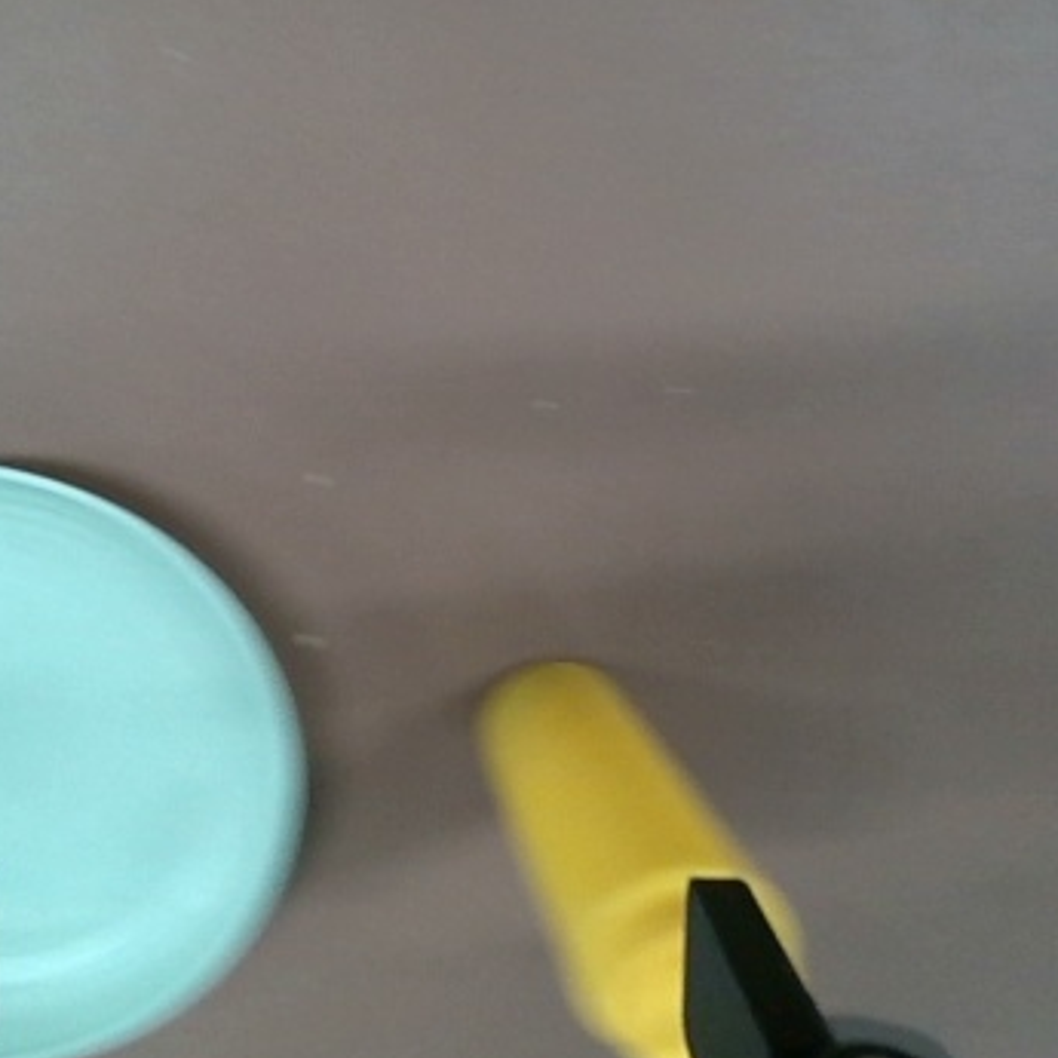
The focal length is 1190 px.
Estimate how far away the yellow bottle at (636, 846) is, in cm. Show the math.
True span: about 5.2 cm
Opposite edges: (544, 920), (700, 796)
Span in the image = sqrt((700 - 544)^2 + (920 - 796)^2) = 199 px
Depth = focal length * true span / span in the image = 1190 * 5.2 / 199 = 31.1 cm
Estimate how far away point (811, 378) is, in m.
0.38
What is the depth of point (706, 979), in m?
0.14
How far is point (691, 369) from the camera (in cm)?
37.4
